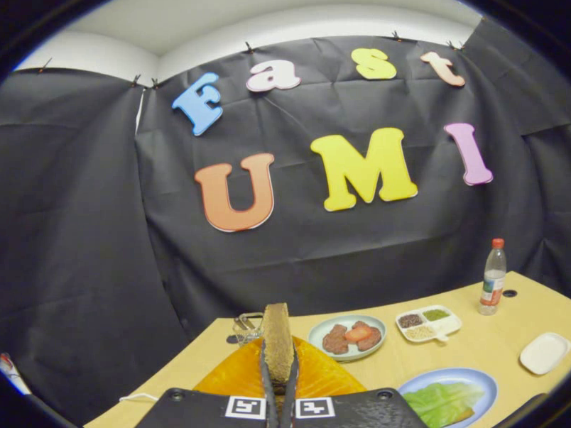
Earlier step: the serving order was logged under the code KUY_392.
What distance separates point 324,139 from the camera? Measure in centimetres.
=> Relative to the camera, point 324,139 sits at a depth of 81.5 cm.
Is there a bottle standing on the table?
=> Yes, there is.
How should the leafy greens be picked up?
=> Gently, so the leaves don't tear.
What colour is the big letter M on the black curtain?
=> The letter M is yellow.
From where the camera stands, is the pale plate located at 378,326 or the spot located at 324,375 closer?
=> Measured from the camera, the closer of the pale plate located at 378,326 and the spot located at 324,375 is the spot located at 324,375.
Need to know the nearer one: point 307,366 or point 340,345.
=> The nearer to the camera, of point 307,366 and point 340,345, is point 307,366.
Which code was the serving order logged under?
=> The serving order was logged under KUY_392.
